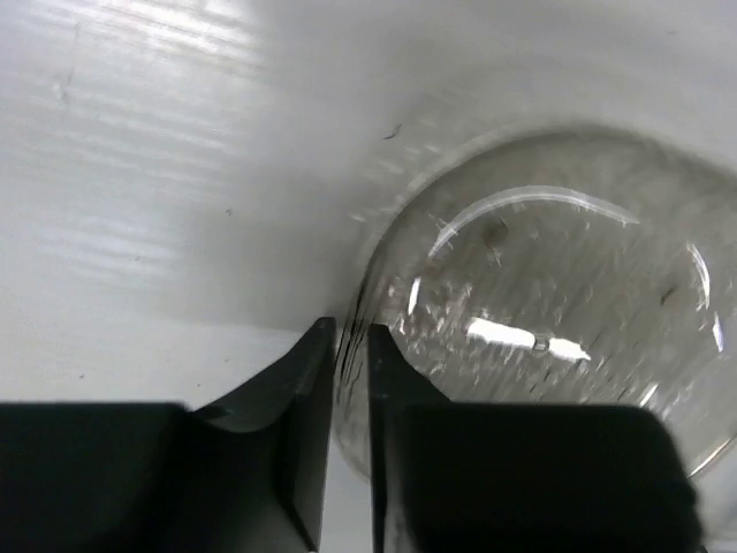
Query: Camera distance of the spot at pixel (616, 242)?
Result: Around 5.8 inches.
Query: From this vantage point, how far off is the spot at pixel (356, 427)?
Result: Around 6.7 inches.
Query: Okay, the spot at pixel (62, 63) versus the spot at pixel (343, 396): which one's closer to the camera?
Result: The spot at pixel (62, 63).
